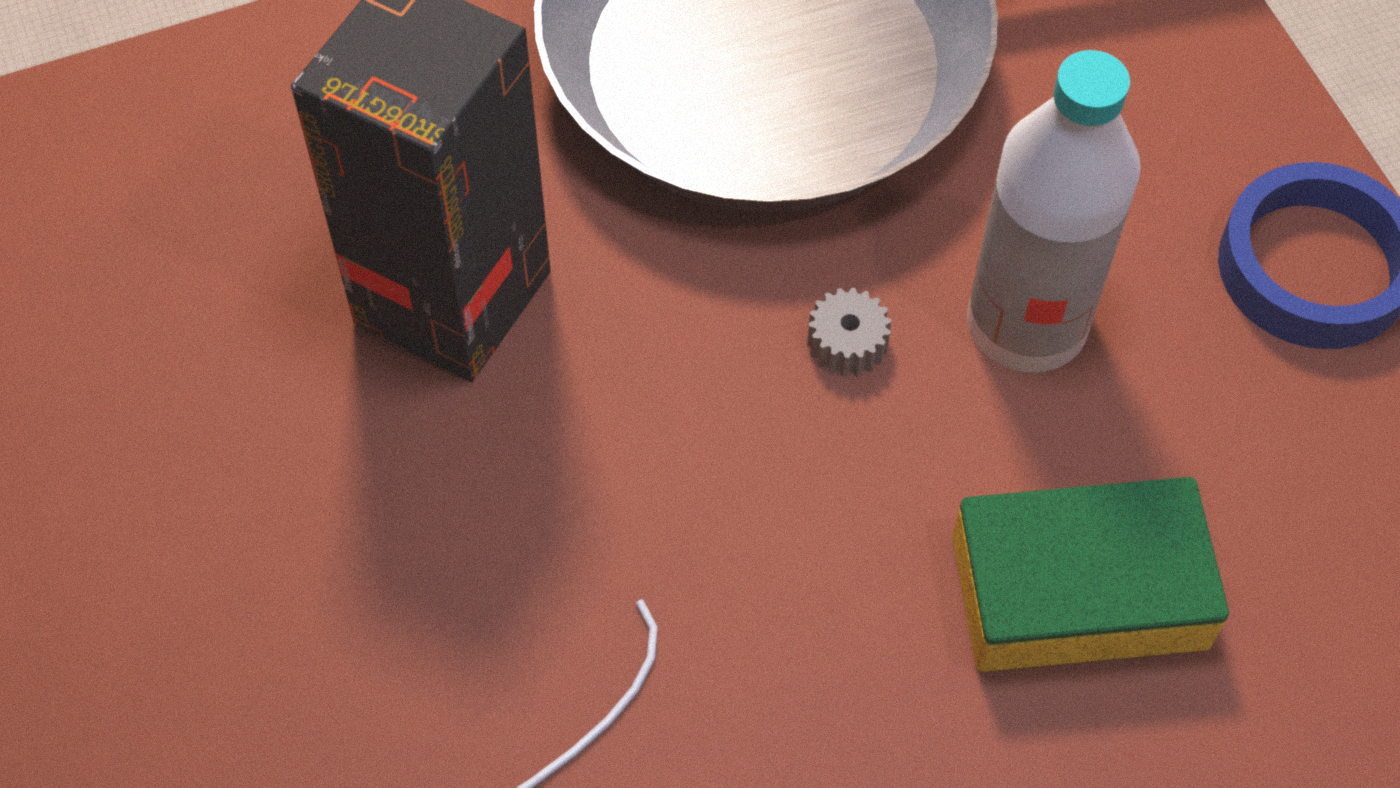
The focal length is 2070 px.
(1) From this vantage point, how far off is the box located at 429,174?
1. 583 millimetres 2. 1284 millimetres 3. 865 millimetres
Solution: 3. 865 millimetres
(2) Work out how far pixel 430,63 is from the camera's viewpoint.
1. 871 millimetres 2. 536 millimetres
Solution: 1. 871 millimetres
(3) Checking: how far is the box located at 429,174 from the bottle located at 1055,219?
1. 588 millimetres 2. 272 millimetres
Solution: 2. 272 millimetres
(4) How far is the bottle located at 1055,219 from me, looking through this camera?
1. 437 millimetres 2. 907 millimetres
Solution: 2. 907 millimetres
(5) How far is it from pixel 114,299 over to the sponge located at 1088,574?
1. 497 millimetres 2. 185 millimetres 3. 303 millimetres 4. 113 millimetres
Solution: 1. 497 millimetres
